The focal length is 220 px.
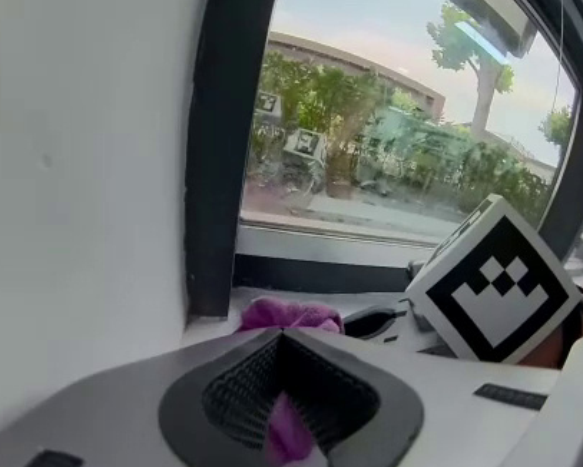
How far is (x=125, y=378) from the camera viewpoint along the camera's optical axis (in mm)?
54

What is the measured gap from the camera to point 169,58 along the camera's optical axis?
8.0 centimetres

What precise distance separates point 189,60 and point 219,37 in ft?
0.086

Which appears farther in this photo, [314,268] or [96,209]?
[314,268]

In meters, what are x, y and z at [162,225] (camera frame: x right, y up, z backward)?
(-0.079, 0.004, -0.120)

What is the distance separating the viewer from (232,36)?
0.348 ft

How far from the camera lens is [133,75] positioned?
0.059 meters

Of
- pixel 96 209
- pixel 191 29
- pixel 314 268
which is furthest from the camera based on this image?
pixel 314 268

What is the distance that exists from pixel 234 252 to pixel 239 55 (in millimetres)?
154

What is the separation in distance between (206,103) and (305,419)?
0.190m

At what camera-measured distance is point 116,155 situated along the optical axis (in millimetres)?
64

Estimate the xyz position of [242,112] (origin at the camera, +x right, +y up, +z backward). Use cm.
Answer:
(-3.2, 8.2, -13.1)

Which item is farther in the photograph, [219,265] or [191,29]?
[219,265]

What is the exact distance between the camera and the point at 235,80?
121 mm

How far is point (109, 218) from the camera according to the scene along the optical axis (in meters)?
0.066

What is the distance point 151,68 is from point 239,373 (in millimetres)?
131

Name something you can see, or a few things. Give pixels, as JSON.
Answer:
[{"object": "white wall", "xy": [5, 143]}, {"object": "cloth", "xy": [288, 315]}]

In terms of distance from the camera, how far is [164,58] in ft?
0.246
